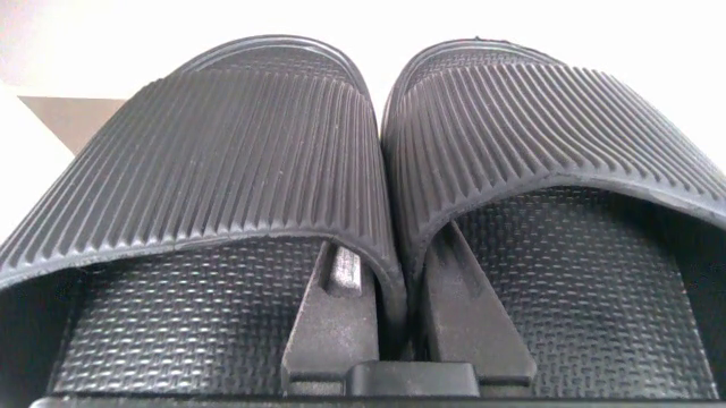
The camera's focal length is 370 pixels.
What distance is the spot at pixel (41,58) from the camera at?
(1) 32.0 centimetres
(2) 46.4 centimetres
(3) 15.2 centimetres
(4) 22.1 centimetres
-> (1) 32.0 centimetres
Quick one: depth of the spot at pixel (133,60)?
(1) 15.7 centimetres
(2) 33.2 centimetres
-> (2) 33.2 centimetres
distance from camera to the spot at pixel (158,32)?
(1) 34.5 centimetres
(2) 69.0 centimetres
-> (1) 34.5 centimetres
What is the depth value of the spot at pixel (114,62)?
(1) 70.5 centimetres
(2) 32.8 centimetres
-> (2) 32.8 centimetres
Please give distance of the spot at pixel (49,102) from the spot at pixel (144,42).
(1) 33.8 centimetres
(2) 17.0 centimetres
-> (2) 17.0 centimetres
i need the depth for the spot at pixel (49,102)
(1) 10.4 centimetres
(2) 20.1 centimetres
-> (2) 20.1 centimetres
